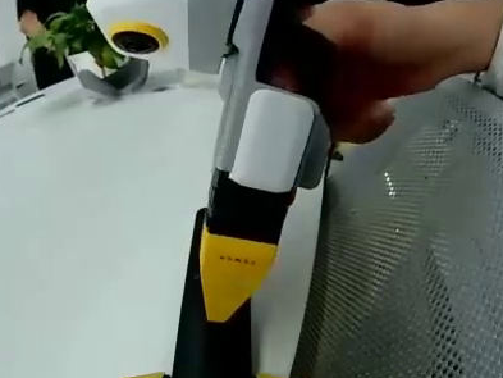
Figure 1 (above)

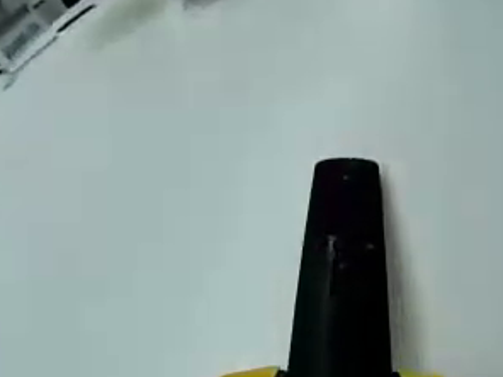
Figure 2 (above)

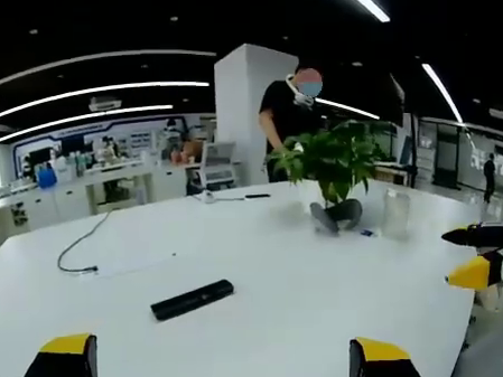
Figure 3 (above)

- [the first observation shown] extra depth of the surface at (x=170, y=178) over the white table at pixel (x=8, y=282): 12.3 cm.
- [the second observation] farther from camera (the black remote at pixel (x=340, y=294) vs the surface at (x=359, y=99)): The surface at (x=359, y=99).
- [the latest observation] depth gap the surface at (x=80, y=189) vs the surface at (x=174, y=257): 149.1 cm.
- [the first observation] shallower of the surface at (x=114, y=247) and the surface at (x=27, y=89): The surface at (x=114, y=247).
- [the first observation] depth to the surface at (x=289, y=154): 7.8 cm.
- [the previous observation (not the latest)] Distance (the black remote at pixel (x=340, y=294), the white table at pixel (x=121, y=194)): 20.4 cm.
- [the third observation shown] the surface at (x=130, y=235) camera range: 66.2 cm.
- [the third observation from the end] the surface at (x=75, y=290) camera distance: 14.0 cm.
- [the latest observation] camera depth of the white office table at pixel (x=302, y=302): 36.1 cm.
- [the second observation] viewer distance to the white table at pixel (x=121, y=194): 27.1 cm.
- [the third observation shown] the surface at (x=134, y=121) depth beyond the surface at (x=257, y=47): 142.0 cm.
